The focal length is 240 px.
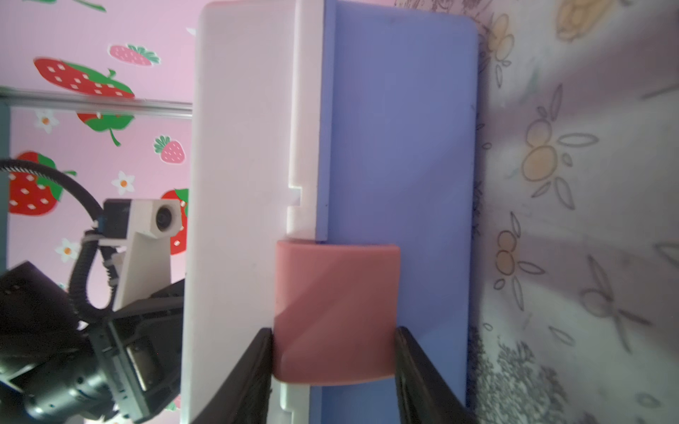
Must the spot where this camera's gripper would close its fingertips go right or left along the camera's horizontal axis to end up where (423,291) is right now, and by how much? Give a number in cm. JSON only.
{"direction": "right", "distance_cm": 3.8}

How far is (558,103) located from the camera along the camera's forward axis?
0.246ft

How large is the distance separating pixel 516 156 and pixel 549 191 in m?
0.02

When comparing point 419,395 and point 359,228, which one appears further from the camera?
point 359,228

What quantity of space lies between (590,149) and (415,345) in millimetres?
75

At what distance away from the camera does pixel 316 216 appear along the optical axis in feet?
0.30

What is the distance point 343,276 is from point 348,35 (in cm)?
8.7

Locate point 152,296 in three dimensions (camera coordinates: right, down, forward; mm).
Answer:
(-150, 69, 195)

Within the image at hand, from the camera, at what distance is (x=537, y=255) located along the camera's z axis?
0.263 ft

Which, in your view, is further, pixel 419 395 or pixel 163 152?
pixel 163 152

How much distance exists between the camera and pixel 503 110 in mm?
98

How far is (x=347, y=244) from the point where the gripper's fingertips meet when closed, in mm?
37

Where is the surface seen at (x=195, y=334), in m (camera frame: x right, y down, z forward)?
(-0.056, 0.048, 0.096)

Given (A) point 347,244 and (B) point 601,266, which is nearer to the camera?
(B) point 601,266

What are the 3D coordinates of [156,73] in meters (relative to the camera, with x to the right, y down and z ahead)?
(-0.399, -0.277, 0.529)

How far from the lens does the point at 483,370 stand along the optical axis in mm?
101

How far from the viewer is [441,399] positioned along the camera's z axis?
0.06 meters

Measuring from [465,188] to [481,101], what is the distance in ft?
0.14

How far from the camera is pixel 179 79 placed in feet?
1.81

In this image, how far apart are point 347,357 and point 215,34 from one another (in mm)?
126

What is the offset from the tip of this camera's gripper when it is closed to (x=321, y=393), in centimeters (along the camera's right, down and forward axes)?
(-0.4, 1.9, 0.0)

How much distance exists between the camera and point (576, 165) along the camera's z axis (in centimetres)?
6.9

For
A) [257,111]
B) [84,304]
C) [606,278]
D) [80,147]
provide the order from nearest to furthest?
[606,278] → [257,111] → [84,304] → [80,147]

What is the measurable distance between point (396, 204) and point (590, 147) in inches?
2.27

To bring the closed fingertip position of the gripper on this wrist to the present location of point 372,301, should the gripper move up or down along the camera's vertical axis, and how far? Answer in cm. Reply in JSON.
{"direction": "up", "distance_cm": 1.8}

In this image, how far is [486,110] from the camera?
108 millimetres

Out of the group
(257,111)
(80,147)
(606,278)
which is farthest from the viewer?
(80,147)
